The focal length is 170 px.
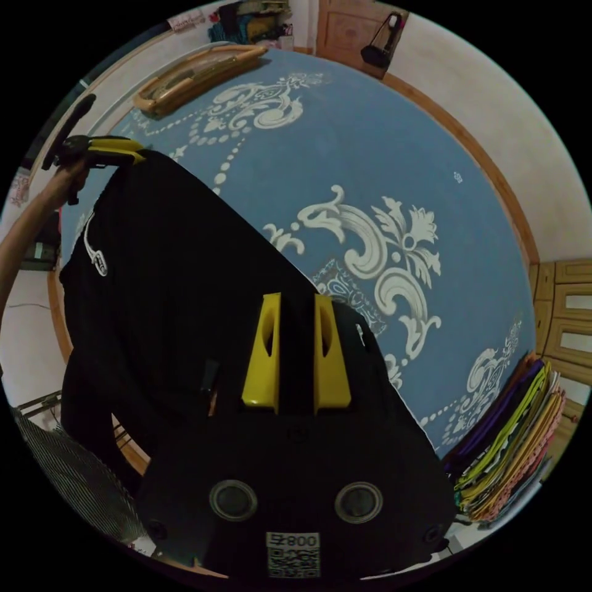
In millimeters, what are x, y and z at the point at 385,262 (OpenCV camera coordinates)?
(122, -52, 213)

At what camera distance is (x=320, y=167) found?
0.684 feet

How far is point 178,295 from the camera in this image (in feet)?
0.72

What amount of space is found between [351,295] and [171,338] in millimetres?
266

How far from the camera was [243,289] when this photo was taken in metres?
0.22

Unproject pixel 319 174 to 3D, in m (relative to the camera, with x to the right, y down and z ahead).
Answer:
(0.035, -0.180, 0.209)

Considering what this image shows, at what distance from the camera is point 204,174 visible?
0.701 feet

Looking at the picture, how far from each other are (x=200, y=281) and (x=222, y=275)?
3.5cm

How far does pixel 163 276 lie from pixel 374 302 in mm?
308

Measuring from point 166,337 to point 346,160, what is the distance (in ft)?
1.26

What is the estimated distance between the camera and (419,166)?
0.658 ft

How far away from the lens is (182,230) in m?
0.22

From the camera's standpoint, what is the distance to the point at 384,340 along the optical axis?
0.715 feet

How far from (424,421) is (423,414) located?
2.0 centimetres

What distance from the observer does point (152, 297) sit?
0.725 ft

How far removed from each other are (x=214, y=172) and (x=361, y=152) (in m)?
0.23

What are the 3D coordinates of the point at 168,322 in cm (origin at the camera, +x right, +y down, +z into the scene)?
(-19.2, 3.2, 22.1)

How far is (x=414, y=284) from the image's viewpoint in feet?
0.70
